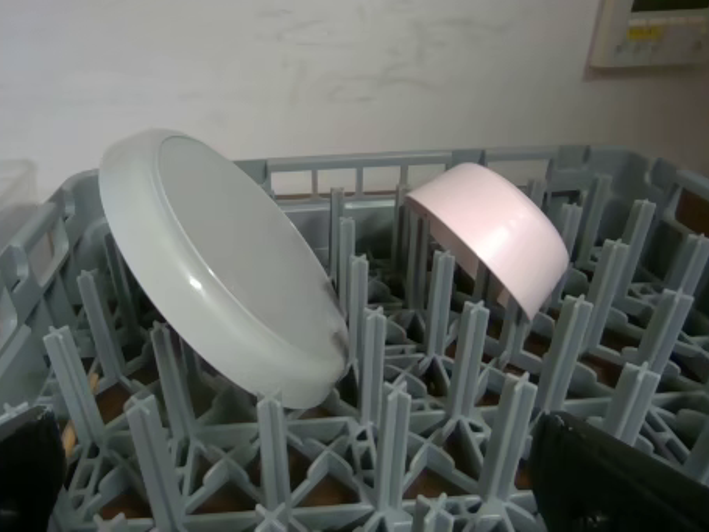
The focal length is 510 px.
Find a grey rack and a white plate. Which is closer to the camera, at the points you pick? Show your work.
Grey rack: at (611, 350), depth ≈ 34.3 cm
White plate: at (231, 275), depth ≈ 23.6 cm
Comparison: 23.6 < 34.3
Closer: white plate
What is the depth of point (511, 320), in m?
0.332
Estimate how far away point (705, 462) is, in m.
0.242
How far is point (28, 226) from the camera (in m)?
0.341
